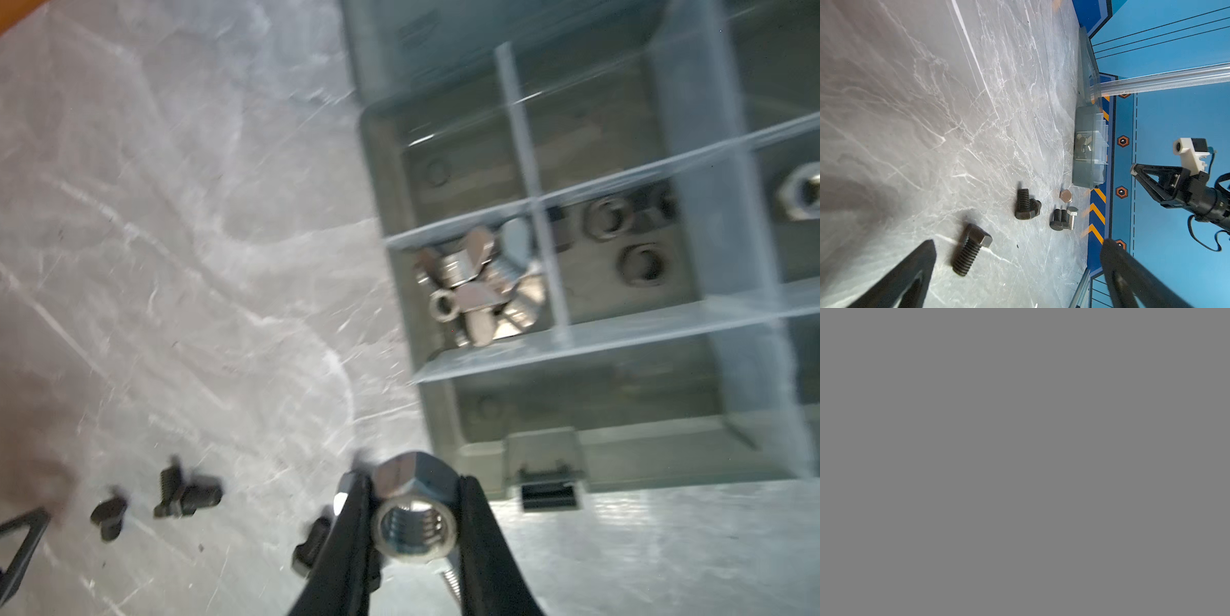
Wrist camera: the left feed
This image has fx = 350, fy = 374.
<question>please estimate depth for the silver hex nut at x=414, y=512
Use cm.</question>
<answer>8.2 centimeters.</answer>
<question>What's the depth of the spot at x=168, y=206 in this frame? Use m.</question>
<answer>0.282 meters.</answer>
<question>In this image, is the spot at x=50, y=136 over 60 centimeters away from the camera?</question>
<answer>No.</answer>
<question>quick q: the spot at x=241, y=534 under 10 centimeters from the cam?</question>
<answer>No.</answer>
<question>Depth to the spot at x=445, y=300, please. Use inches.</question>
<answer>7.9 inches.</answer>
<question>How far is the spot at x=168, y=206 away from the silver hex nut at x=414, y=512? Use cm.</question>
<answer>30.6 centimeters.</answer>
